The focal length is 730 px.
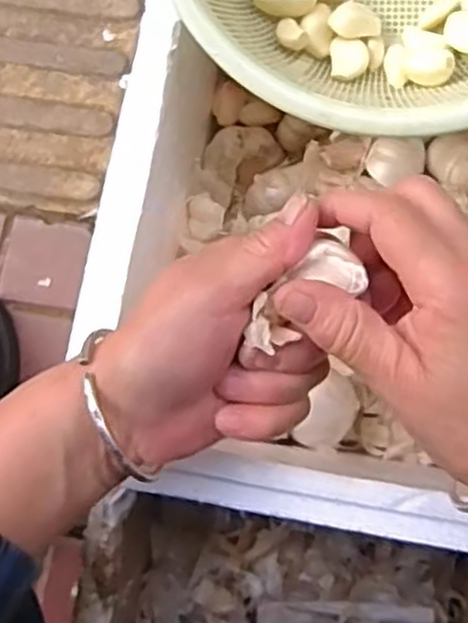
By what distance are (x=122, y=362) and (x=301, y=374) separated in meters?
0.07

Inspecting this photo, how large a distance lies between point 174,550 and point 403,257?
437 millimetres

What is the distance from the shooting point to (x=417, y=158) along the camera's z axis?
1.425ft

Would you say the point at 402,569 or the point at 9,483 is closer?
the point at 9,483

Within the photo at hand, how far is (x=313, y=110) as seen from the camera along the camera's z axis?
353 millimetres

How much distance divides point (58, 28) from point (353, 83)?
53.7 cm

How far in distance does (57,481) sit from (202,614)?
0.37 m

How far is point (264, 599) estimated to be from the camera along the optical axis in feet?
1.97

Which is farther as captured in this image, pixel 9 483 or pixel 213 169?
pixel 213 169

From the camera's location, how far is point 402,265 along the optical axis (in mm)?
265

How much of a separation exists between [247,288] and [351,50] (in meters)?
0.21

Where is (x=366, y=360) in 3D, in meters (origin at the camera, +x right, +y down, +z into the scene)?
(0.048, 0.016, 0.266)

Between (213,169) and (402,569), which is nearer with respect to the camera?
(213,169)

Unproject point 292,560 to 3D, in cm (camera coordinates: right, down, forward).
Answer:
(4.6, 18.8, 60.1)

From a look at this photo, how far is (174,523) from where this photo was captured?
2.080 feet

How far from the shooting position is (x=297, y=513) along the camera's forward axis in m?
0.36

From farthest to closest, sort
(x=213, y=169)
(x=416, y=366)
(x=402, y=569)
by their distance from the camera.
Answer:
1. (x=402, y=569)
2. (x=213, y=169)
3. (x=416, y=366)

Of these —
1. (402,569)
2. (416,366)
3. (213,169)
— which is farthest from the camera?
(402,569)

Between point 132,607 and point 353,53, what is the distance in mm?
450

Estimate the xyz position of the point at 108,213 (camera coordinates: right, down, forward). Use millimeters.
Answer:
(-65, -52, 379)

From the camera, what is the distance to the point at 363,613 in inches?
24.01

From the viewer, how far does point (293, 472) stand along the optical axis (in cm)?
35.2

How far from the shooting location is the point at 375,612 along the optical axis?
60.9cm
